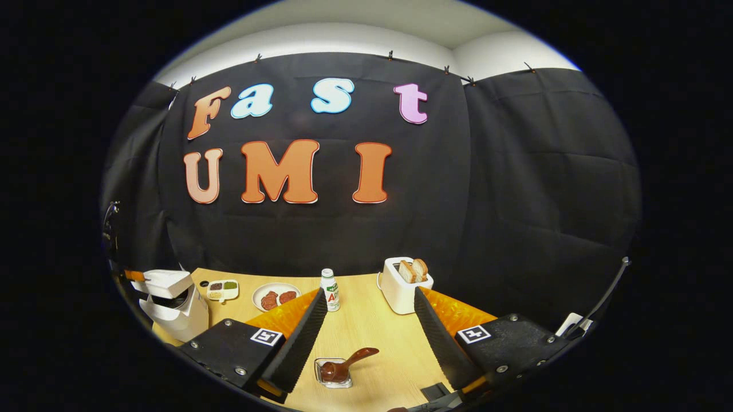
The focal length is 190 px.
Q1. Check whether the meat plate near x=275, y=297 lies at a greater depth than the toaster near x=403, y=286.
a: Yes b: No
A1. a

Q2. Distance from camera: which is greater, the bottle near x=330, y=290 or the point at x=362, y=220?
a: the bottle near x=330, y=290 b: the point at x=362, y=220
A2. b

Q3. Compute the norm of the vector from the bottle near x=330, y=290 to the toaster near x=403, y=286.
a: 23.3 centimetres b: 13.1 centimetres
A3. a

Q4. Compare the small divided dish near x=223, y=290 with the point at x=504, y=228: which one is closer to the camera?
a: the small divided dish near x=223, y=290 b: the point at x=504, y=228
A4. a

Q5. Would you say the point at x=327, y=257 sits under 50 centimetres away from the camera?
a: No b: Yes
A5. a

Q6. Give me the depth of the point at x=294, y=183.
a: 320.7 centimetres b: 75.1 centimetres c: 155.2 centimetres
A6. b

